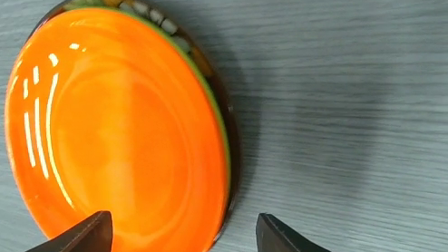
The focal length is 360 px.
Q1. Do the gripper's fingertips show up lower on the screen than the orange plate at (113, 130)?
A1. Yes.

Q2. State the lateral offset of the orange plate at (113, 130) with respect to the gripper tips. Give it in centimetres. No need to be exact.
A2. I need to move sideways to line up with the orange plate at (113, 130), and the move is 4 centimetres left.

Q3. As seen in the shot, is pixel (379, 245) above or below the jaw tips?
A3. In the shot, pixel (379, 245) is below the jaw tips.

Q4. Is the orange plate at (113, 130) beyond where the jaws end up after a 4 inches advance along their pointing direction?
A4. no

